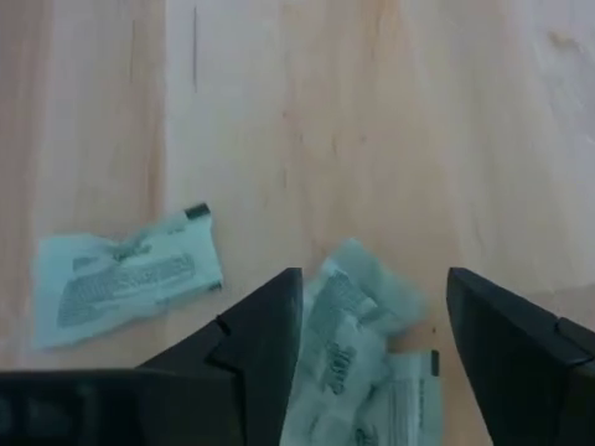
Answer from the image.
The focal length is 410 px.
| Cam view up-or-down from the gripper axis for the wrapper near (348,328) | Down. |
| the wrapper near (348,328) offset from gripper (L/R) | 1.0 cm left. |
